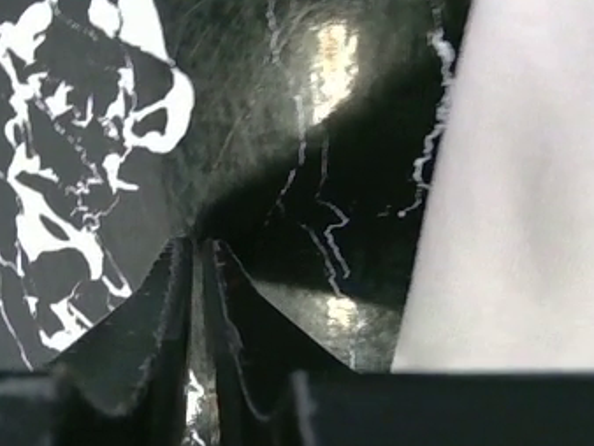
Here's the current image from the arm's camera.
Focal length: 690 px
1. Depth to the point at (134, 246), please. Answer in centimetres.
16.1
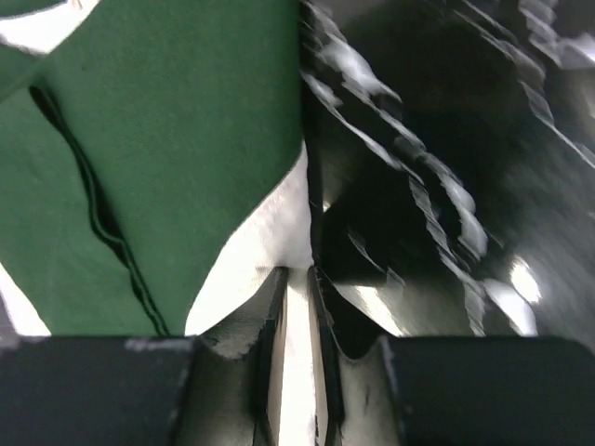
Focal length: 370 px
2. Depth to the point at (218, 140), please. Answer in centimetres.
13.7
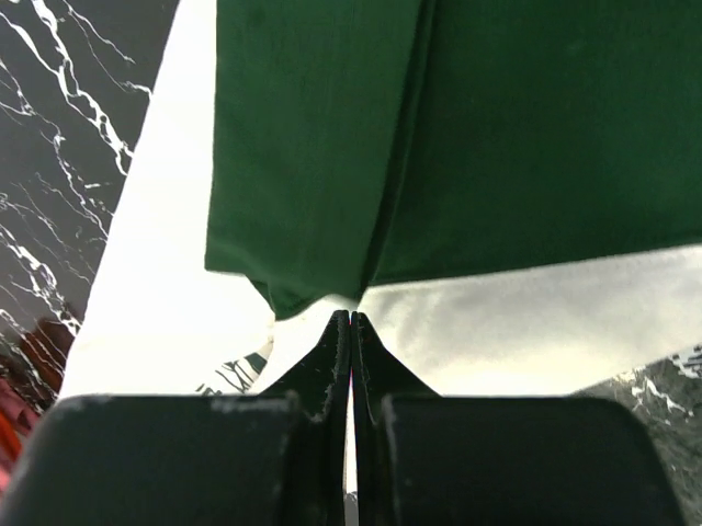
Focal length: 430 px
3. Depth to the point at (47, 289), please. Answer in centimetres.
37.7
